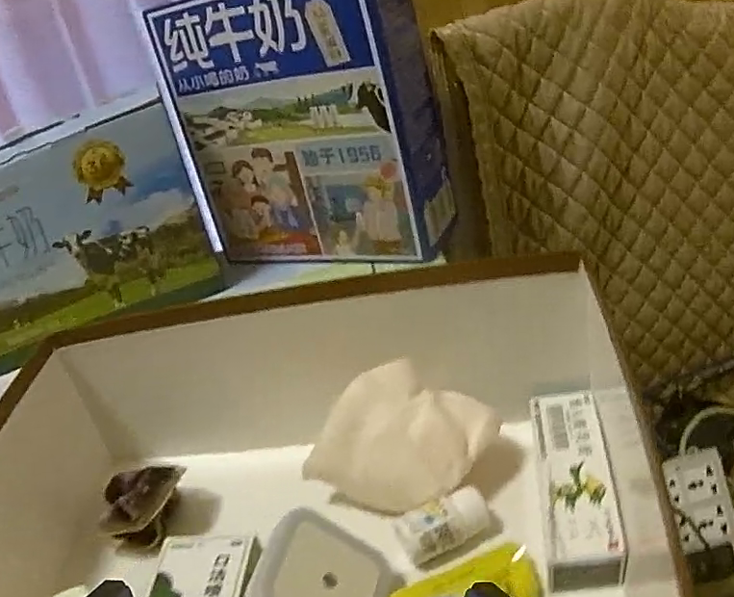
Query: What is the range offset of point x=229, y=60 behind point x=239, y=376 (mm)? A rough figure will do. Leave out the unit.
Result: 166
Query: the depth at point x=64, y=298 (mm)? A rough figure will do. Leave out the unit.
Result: 637
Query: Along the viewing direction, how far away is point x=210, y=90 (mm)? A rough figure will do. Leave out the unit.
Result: 630
